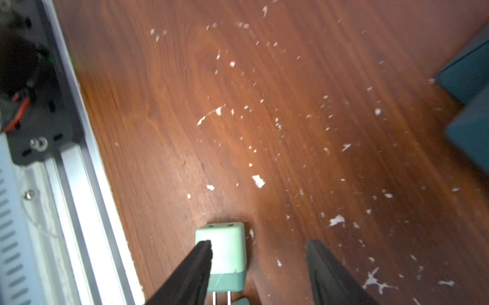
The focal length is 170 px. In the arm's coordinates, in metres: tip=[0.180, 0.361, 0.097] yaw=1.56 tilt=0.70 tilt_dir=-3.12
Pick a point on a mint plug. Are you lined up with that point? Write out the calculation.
Mint plug: pixel (227, 248)
Spot straight below the gripper: (257, 228)
Error right in the image: about -0.025 m
Error up in the image: about -0.011 m
Image right, in the arm's axes = (cos(yaw), sin(yaw)) = (cos(1.56), sin(1.56)) = (0.011, 1.000)
Image up, in the arm's axes = (-sin(yaw), cos(yaw)) = (-1.000, 0.011)
Move = error right * image right + error up * image up = -0.025 * (0.011, 1.000) + (-0.011) * (-1.000, 0.011) = (0.011, -0.025) m
New position = tip + move = (0.180, 0.361) + (0.011, -0.025) = (0.191, 0.336) m
Length of the move = sqrt(0.011^2 + (-0.025)^2) = 0.027 m
Lined up (within 0.02 m)? 0.027 >= 0.02, so no
